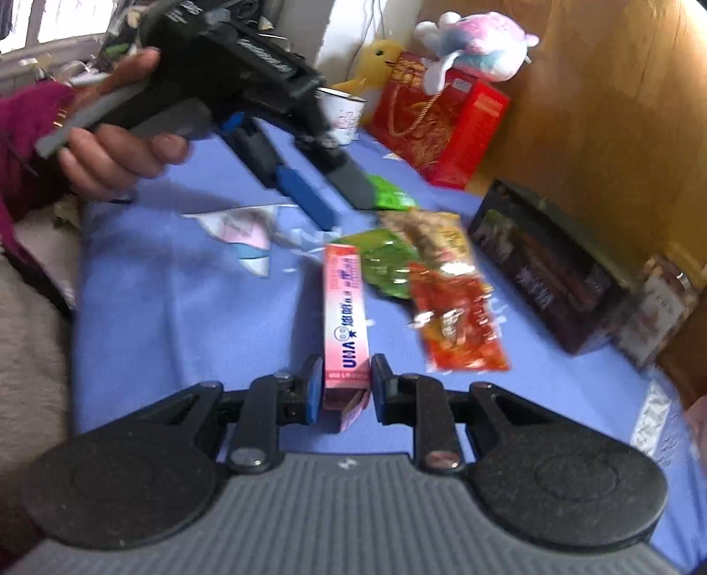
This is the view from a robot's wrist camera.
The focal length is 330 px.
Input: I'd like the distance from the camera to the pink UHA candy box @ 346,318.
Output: 15.6 centimeters
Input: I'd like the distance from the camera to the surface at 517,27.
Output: 36.5 centimeters
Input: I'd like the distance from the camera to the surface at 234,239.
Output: 23.7 centimeters
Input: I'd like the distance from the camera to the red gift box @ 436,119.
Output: 47.7 centimeters
